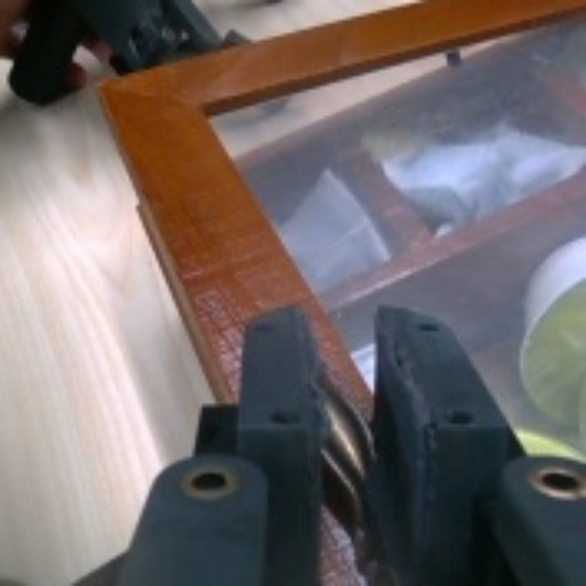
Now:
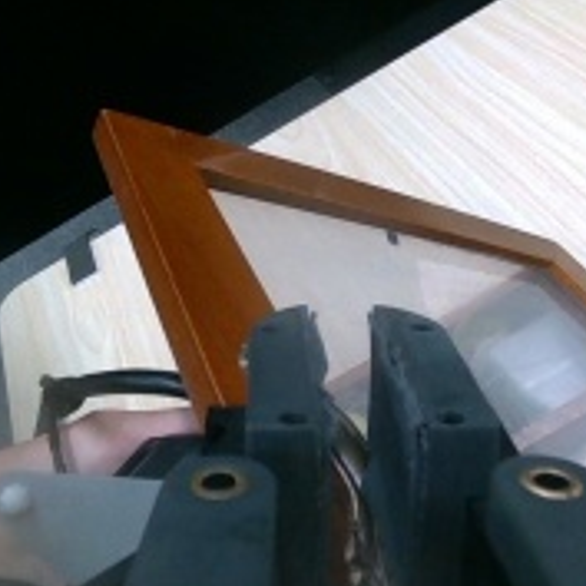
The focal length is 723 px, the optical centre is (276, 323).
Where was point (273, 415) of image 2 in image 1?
on the gripper
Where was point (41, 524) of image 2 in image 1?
moved
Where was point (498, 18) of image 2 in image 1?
out of view
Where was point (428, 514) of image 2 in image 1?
on the gripper
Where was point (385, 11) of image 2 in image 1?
out of view
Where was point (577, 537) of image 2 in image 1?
on the gripper
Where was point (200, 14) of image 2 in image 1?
out of view
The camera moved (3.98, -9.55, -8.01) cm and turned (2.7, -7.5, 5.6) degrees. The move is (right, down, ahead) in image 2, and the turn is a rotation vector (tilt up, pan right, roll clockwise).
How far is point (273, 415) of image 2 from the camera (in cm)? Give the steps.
Match in image 1: it moves with the camera, so can't triangulate
Estimated depth ≈ 8.3 cm
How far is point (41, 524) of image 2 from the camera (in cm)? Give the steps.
Match in image 1: it moved, so can't triangulate
Estimated depth ≈ 12.9 cm
